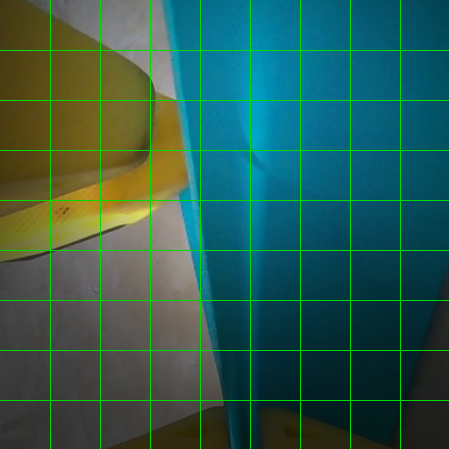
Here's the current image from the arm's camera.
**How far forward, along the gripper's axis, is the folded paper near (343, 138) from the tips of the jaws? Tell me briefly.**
0.019m or so.

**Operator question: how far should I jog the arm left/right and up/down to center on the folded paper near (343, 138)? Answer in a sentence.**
Shift 0.017m right and 0.053m up.

